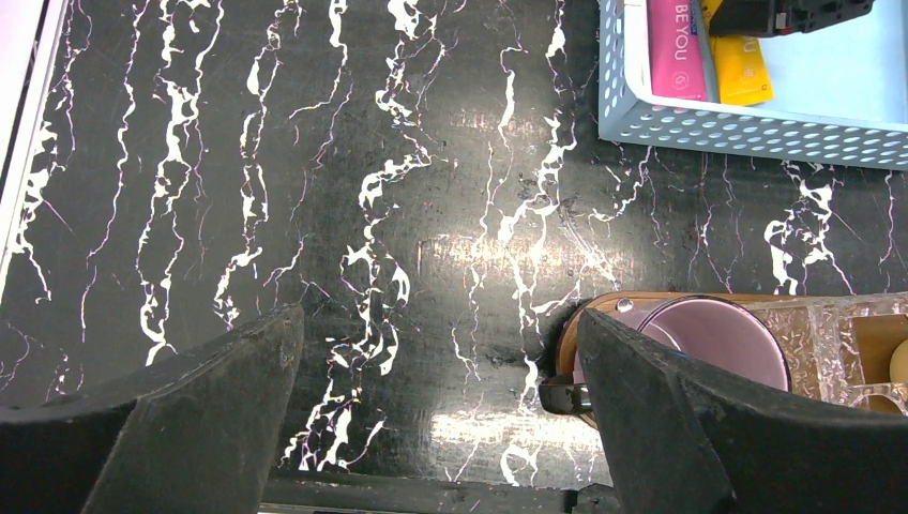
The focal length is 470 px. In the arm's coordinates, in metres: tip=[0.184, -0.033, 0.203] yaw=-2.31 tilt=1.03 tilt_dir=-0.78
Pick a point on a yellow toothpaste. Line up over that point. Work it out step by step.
Yellow toothpaste: at (742, 75)
Where the gripper would land: (423, 326)
Offset right in the image ≈ 0.248 m
Offset up in the image ≈ 0.195 m
Image right, in the arm's axes = (cos(yaw), sin(yaw)) = (cos(-2.31), sin(-2.31)) = (-0.674, -0.739)
Image up, in the arm's axes = (-sin(yaw), cos(yaw)) = (0.739, -0.674)
Move = offset right × image right + offset up × image up = 0.248 × (-0.674, -0.739) + 0.195 × (0.739, -0.674) = (-0.023, -0.315) m
New position = tip + move = (0.184, -0.033) + (-0.023, -0.315) = (0.161, -0.348) m
Length of the move = √((-0.023)² + (-0.315)²) = 0.316 m
Lined up before moving (within 0.02 m)? 0.316 ≥ 0.02, so no
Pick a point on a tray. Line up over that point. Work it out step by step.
Tray: at (833, 120)
Where the gripper would land: (423, 326)
Offset right in the image ≈ 0.257 m
Offset up in the image ≈ 0.129 m
Image right, in the arm's axes = (cos(yaw), sin(yaw)) = (cos(-2.31), sin(-2.31)) = (-0.674, -0.739)
Image up, in the arm's axes = (-sin(yaw), cos(yaw)) = (0.739, -0.674)
Move = offset right × image right + offset up × image up = 0.257 × (-0.674, -0.739) + 0.129 × (0.739, -0.674) = (-0.078, -0.277) m
New position = tip + move = (0.184, -0.033) + (-0.078, -0.277) = (0.106, -0.310) m
Length of the move = √((-0.078)² + (-0.277)²) = 0.288 m
Lined up before moving (within 0.02 m)? 0.288 ≥ 0.02, so no
